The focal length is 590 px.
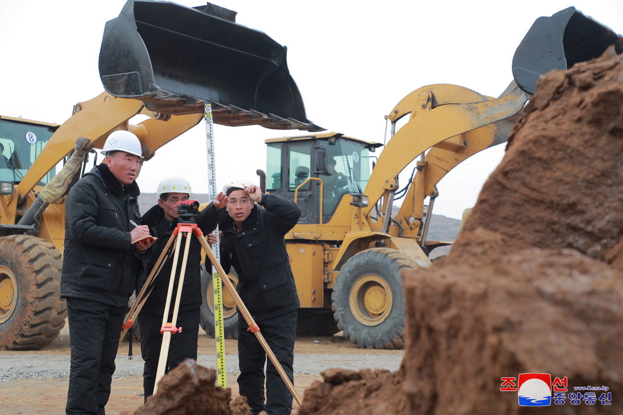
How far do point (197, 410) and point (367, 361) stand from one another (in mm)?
5007

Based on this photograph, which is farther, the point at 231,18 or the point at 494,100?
the point at 494,100

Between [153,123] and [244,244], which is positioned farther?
[153,123]

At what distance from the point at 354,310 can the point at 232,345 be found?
6.97ft

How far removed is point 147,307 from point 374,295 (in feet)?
16.4

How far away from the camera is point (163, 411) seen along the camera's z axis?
86.3 inches

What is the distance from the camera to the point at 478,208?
79.4 inches

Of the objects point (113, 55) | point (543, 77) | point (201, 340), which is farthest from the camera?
point (201, 340)

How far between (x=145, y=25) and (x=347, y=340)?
636 cm

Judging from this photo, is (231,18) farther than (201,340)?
No

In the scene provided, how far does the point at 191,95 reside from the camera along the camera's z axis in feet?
21.1

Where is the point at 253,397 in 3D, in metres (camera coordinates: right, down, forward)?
(-0.41, 1.33, 4.13)

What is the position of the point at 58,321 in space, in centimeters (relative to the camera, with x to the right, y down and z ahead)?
(-342, 154, 798)

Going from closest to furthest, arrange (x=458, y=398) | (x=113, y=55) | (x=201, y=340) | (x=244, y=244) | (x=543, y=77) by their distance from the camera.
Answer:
1. (x=458, y=398)
2. (x=543, y=77)
3. (x=244, y=244)
4. (x=113, y=55)
5. (x=201, y=340)

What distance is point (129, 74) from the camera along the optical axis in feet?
18.2

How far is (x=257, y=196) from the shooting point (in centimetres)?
421

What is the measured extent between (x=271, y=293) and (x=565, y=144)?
2.62 m

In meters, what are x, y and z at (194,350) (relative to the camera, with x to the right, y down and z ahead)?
(-0.83, 1.02, 4.20)

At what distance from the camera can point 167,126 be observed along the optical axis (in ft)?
27.6

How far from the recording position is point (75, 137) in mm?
8148

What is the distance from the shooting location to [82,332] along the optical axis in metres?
3.57

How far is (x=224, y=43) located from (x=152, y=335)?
145 inches

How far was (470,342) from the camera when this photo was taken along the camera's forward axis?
1330 millimetres
